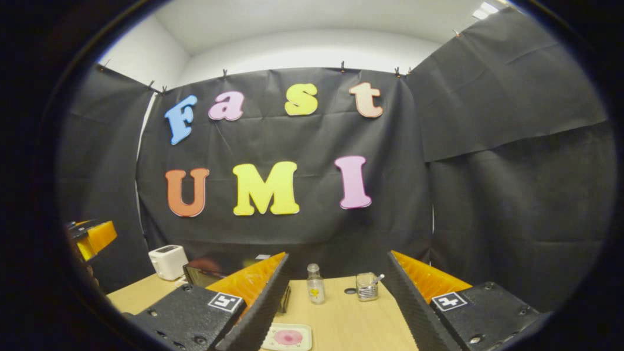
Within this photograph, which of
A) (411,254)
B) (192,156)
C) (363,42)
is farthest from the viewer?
(363,42)

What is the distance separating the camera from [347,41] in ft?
3.903

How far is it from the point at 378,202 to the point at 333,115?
1.992 feet

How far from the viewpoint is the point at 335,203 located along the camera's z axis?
94.5 centimetres

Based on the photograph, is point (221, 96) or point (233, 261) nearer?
point (233, 261)

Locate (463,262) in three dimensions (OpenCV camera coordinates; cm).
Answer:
(68.3, 45.8, 56.2)

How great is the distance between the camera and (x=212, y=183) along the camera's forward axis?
3.139 ft

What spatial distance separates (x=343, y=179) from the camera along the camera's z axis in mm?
958

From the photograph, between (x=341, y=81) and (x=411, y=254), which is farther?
(x=341, y=81)

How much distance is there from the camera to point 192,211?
3.003 feet

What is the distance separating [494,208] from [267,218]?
3.489ft

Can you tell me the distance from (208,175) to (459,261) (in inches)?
55.34

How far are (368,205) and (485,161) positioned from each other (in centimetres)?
63.2

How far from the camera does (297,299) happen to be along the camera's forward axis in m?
0.605

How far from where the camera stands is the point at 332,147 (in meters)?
0.989

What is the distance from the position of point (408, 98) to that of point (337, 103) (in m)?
0.476

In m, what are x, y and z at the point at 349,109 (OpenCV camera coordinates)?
(0.212, -0.442, 1.024)

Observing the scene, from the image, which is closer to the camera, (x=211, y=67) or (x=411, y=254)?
(x=411, y=254)

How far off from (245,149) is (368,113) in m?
0.737

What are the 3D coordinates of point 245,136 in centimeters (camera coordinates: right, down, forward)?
(-38.7, -25.2, 101.7)

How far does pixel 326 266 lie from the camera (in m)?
0.896

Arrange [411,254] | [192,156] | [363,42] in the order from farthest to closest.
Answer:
[363,42] → [192,156] → [411,254]

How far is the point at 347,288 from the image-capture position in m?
0.669
